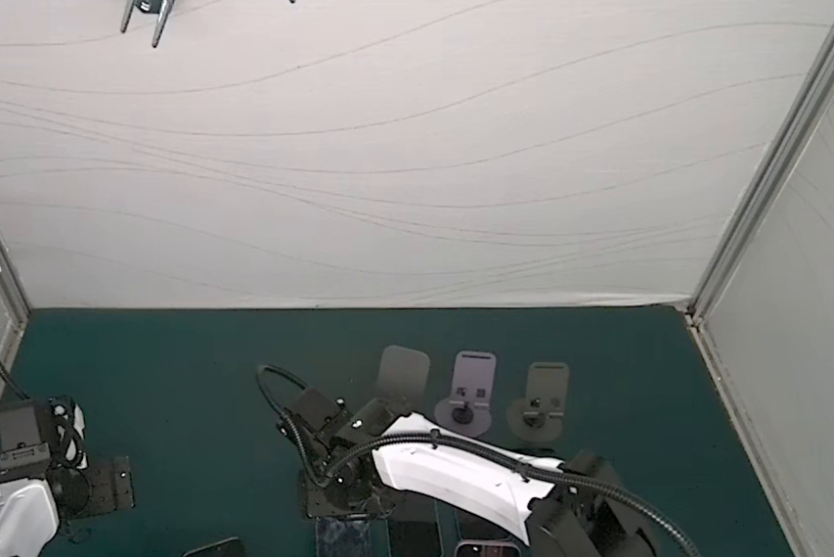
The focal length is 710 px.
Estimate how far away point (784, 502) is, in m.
1.062
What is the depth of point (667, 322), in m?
1.252
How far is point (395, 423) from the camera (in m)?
0.701
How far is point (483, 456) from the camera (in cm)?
62.6
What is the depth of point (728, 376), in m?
1.225
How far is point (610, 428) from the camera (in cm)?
109.3
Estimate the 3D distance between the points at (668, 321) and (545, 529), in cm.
85.5
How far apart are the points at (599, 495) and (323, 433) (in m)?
0.301
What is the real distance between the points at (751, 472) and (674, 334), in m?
0.287
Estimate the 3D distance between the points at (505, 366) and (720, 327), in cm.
50.2
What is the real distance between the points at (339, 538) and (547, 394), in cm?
37.0
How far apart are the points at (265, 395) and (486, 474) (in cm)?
28.2
